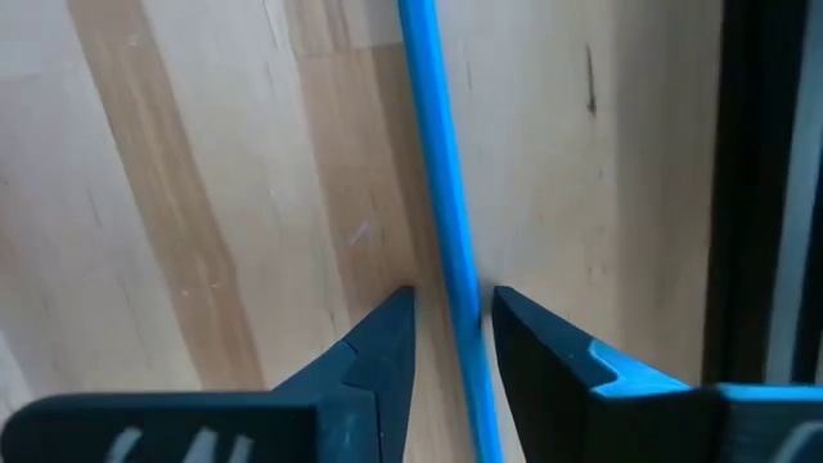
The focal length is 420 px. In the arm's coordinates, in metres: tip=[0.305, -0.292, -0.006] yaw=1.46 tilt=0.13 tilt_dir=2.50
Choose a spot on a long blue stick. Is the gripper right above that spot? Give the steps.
Long blue stick: pixel (443, 245)
Spot straight below the gripper: (460, 303)
Error right in the picture ~ -0.006 m
Error up in the picture ~ 0.017 m
Picture right, in the arm's axes = (cos(yaw), sin(yaw)) = (cos(1.46), sin(1.46)) = (0.111, 0.994)
Picture up, in the arm's axes = (-sin(yaw), cos(yaw)) = (-0.994, 0.111)
Move = error right * picture right + error up * picture up = -0.006 * (0.111, 0.994) + 0.017 * (-0.994, 0.111) = (-0.018, -0.004) m
Goal = tip + move = (0.305, -0.292) + (-0.018, -0.004) = (0.287, -0.296) m
Distance to move = sqrt((-0.018)**2 + (-0.004)**2) = 0.018 m
Lined up (within 0.02 m)? 0.018 < 0.02, so yes
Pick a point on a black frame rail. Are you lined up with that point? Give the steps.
Black frame rail: pixel (765, 193)
Spot straight below the gripper: (460, 303)
Error right in the picture ~ 0.070 m
Error up in the picture ~ 0.030 m
Picture right, in the arm's axes = (cos(yaw), sin(yaw)) = (cos(1.46), sin(1.46)) = (0.111, 0.994)
Picture up, in the arm's axes = (-sin(yaw), cos(yaw)) = (-0.994, 0.111)
Move = error right * picture right + error up * picture up = 0.070 * (0.111, 0.994) + 0.030 * (-0.994, 0.111) = (-0.022, 0.073) m
Goal = tip + move = (0.305, -0.292) + (-0.022, 0.073) = (0.283, -0.219) m
Distance to move = sqrt((-0.022)**2 + 0.073**2) = 0.076 m
Lined up (within 0.02 m)? 0.076 >= 0.02, so no
